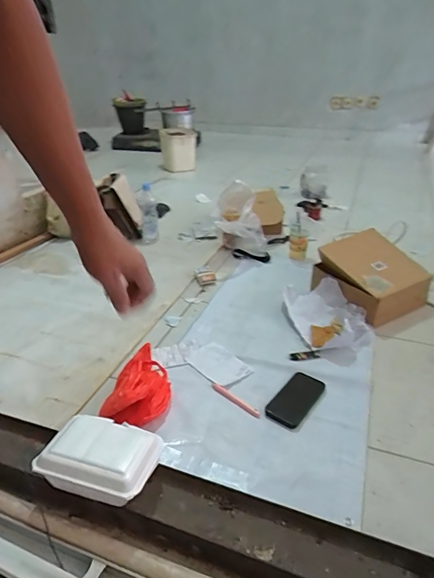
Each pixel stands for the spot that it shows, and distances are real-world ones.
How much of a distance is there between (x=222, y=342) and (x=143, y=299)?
0.56m

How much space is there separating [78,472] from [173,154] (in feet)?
7.82

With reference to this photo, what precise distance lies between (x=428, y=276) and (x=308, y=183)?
1084 millimetres

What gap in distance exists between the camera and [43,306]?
127.9 centimetres

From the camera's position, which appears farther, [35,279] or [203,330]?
[35,279]

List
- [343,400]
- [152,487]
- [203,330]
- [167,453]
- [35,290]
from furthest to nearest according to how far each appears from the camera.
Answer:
[35,290] → [203,330] → [343,400] → [167,453] → [152,487]

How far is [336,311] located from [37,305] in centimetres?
90.8

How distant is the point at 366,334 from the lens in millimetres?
1072

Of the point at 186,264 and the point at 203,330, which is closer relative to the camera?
the point at 203,330

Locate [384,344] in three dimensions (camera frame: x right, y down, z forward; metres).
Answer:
(0.448, 0.148, 1.085)

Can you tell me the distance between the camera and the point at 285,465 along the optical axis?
77.0 cm

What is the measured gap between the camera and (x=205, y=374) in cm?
98.6

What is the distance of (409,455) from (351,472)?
12.9 cm

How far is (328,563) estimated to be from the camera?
1.957 ft

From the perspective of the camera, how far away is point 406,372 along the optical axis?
1003 millimetres

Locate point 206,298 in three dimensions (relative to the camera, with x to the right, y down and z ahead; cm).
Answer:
(-3.4, 2.9, 131.4)

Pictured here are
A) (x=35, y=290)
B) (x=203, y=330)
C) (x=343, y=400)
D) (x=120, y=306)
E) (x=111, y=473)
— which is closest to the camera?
(x=120, y=306)

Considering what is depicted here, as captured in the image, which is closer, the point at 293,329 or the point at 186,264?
the point at 293,329

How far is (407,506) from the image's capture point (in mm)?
696

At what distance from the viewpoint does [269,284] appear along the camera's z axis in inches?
52.54

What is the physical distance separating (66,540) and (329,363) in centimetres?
67.1

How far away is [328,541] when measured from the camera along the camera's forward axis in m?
0.62

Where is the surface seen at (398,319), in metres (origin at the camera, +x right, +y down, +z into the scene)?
(0.520, 0.088, 1.161)
